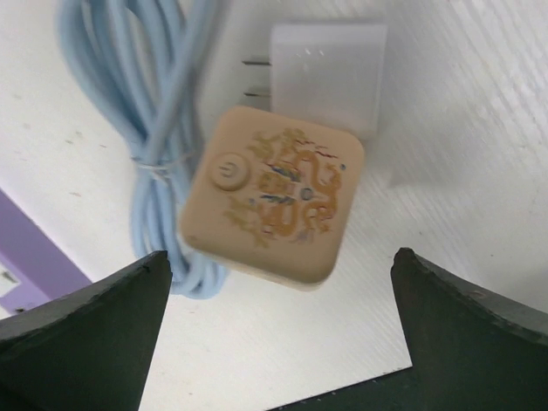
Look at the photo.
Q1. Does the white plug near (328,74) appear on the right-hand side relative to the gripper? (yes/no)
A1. yes

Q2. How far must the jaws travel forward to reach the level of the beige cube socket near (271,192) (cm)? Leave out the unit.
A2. 1.1

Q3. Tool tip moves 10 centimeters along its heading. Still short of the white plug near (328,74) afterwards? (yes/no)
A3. no

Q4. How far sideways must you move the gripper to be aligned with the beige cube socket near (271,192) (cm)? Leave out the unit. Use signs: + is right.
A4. -0.3

